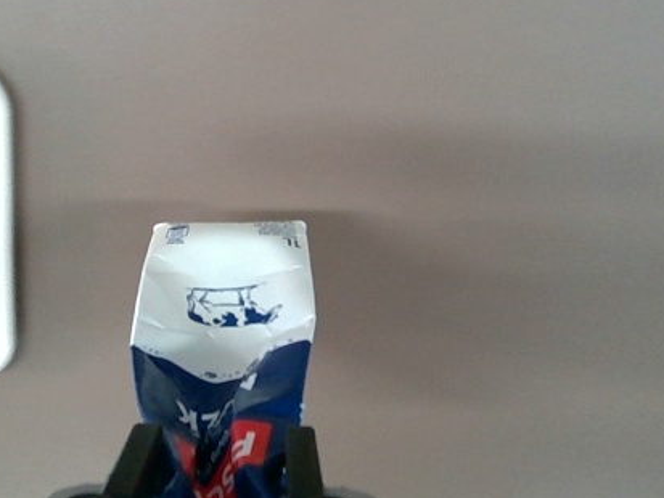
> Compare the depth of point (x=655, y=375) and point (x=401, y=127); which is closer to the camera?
Point (x=401, y=127)
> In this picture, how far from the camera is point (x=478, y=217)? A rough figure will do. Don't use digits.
Forty-one centimetres
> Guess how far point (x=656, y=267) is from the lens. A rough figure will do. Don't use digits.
Forty-three centimetres
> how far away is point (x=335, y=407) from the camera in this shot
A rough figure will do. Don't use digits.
Forty-five centimetres
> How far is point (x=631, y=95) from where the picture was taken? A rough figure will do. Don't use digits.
Thirty-nine centimetres
